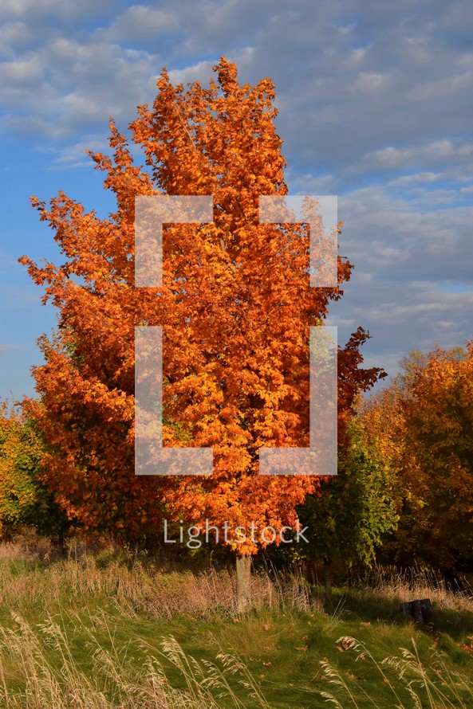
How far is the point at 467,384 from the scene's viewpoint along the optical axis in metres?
25.8

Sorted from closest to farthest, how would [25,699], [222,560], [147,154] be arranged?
[25,699], [147,154], [222,560]

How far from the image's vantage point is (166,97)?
13.8 meters

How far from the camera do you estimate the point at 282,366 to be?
40.1 ft

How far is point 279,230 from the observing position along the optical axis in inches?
505

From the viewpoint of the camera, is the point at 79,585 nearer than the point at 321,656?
No

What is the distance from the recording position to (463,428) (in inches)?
1032

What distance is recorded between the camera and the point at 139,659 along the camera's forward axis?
952 cm

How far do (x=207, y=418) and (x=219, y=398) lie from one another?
1.38 ft

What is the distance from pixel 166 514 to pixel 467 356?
51647mm

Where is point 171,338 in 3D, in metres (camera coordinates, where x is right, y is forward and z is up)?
(-1.12, 11.60, 0.27)

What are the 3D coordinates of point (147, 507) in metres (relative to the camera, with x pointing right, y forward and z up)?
(-2.16, 16.20, -3.72)

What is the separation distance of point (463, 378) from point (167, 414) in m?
17.5

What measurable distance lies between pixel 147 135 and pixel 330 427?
7012mm

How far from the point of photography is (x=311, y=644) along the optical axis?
10.9m

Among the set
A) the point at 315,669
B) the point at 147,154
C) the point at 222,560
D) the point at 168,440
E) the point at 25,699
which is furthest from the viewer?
the point at 222,560

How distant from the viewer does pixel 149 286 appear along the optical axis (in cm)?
1210

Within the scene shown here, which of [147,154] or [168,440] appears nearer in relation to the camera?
[168,440]

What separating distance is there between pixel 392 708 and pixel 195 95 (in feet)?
38.1

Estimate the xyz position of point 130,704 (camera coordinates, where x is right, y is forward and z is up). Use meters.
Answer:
(-1.10, 6.92, -3.63)

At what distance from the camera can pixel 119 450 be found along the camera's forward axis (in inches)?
571

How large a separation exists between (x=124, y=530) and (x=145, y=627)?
23.6 ft
